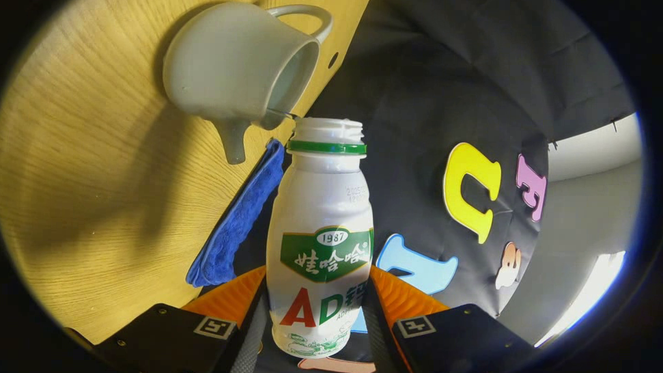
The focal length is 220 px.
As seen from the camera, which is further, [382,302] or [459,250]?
[459,250]

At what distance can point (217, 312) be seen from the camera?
0.07 metres

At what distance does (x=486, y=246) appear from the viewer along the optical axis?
55.5cm

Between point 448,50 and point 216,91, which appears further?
point 448,50

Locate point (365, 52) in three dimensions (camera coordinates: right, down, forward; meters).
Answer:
(0.120, -0.482, 0.569)

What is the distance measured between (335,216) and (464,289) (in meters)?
0.70

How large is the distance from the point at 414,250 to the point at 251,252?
1.251ft

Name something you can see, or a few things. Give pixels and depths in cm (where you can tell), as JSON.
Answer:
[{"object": "wooden table", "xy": [102, 182]}, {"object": "white teapot", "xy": [238, 70], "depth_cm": 5.7}, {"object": "folded blue cloth", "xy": [238, 223]}, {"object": "white bottle", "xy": [320, 251], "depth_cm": 8.4}]

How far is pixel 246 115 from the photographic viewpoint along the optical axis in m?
0.07

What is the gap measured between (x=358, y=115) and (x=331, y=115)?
71 mm

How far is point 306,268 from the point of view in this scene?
86 mm

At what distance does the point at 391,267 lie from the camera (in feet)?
1.54

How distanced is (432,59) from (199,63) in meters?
0.77

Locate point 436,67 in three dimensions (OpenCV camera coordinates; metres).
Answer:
(0.366, -0.441, 0.570)

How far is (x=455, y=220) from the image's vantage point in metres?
0.53

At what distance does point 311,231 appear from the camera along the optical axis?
84 mm

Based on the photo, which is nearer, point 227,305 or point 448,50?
point 227,305

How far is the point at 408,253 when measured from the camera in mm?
483
